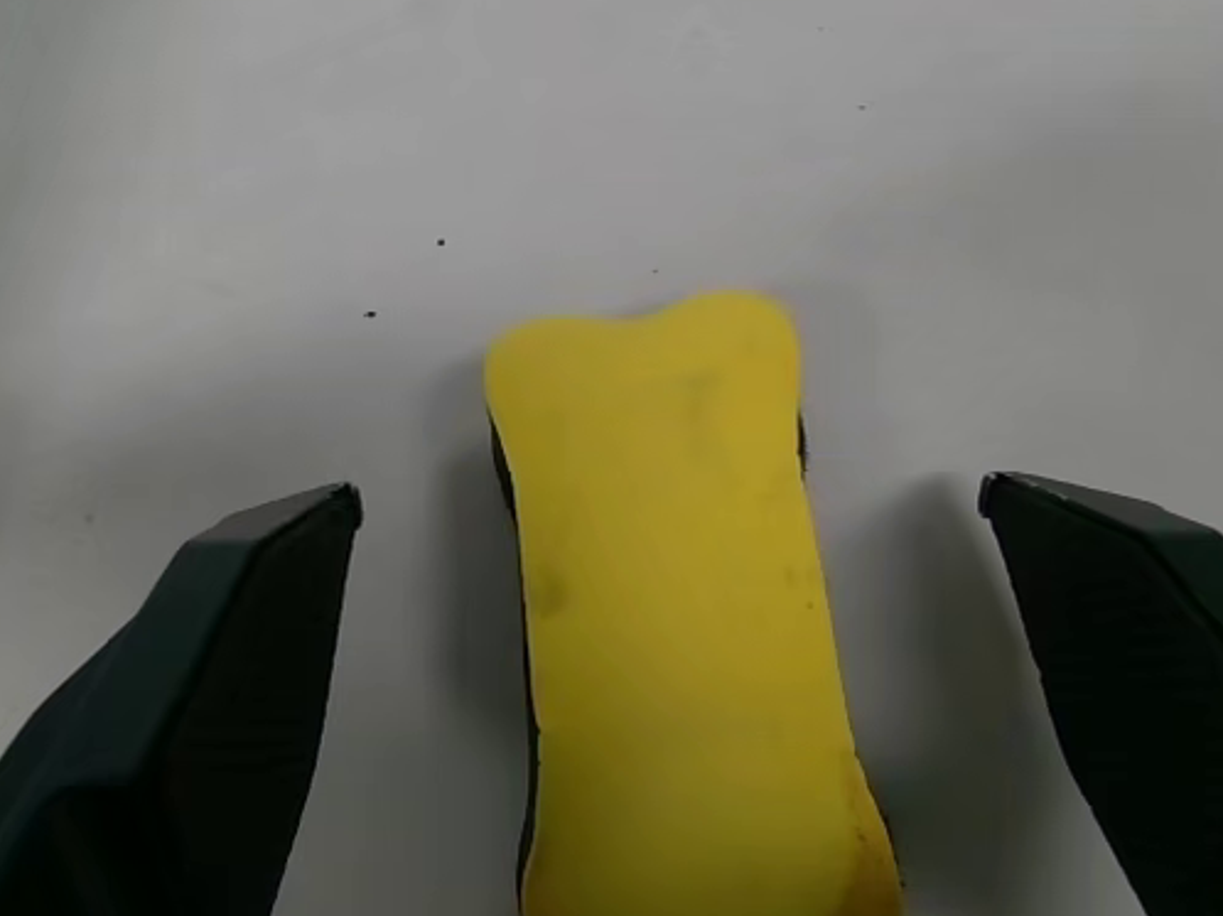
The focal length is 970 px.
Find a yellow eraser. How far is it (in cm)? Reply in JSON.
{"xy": [703, 831], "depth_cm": 8.0}
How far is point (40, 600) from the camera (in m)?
0.116
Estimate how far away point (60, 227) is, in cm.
13.9
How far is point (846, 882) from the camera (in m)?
0.077
